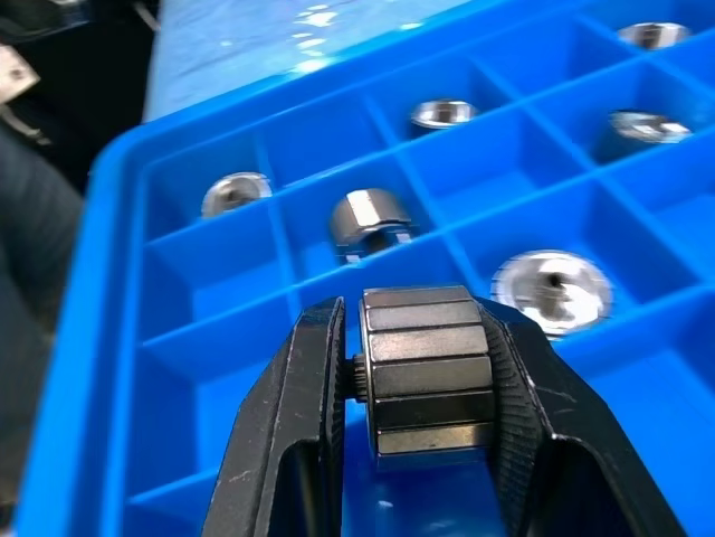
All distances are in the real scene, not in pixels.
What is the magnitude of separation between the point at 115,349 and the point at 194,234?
53 mm

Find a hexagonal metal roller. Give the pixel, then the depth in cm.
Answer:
(431,369), 7.9 cm

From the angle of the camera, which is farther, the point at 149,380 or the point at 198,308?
the point at 198,308

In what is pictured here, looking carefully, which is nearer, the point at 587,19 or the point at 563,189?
the point at 563,189

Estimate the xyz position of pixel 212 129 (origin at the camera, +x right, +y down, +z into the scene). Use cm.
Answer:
(-6.1, -6.3, 19.0)

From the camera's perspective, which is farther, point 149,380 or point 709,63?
point 709,63

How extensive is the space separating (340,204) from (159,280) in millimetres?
72

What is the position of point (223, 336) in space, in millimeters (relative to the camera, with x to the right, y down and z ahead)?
(-41, 20, 139)

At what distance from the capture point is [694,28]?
0.191 m

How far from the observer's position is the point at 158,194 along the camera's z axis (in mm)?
192

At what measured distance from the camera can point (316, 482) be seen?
0.209ft

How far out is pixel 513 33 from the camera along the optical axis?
0.631ft

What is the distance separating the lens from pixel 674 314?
11.5 cm

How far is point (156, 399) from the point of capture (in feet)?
0.427

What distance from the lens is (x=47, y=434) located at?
106mm

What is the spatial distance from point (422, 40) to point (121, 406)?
0.586 ft

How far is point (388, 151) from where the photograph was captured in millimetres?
166

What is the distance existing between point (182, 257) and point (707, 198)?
193 mm
